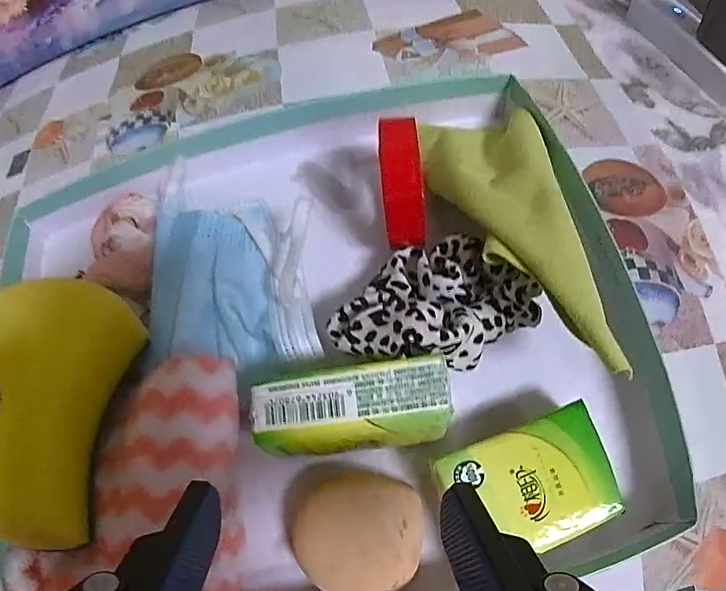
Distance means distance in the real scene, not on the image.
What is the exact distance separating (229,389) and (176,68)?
0.268 m

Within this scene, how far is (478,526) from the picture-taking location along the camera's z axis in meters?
0.091

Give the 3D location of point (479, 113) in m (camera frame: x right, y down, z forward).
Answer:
(0.066, -0.103, 0.252)

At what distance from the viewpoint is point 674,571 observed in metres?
0.149

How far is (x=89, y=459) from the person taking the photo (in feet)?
0.449

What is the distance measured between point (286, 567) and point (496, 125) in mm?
243

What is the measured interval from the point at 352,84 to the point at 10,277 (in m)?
0.226

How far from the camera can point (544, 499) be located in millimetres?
147

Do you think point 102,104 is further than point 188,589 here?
Yes

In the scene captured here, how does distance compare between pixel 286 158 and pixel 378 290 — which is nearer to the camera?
pixel 378 290

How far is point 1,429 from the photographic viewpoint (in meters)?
0.117

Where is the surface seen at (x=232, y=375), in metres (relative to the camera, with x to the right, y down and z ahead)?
(-0.043, 0.026, 0.153)

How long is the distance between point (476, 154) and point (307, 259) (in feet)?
0.308

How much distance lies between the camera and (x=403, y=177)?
0.585ft

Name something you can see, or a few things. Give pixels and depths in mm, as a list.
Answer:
- orange-and-white zigzag cloth (161, 439): 136 mm
- beige round puff (357, 534): 157 mm
- teal tray (608, 250): 187 mm
- blue face mask (224, 289): 182 mm

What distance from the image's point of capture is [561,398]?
0.610 ft

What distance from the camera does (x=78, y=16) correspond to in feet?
1.086

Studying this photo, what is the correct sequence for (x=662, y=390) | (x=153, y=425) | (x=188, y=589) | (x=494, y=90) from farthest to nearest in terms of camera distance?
(x=494, y=90) → (x=662, y=390) → (x=153, y=425) → (x=188, y=589)
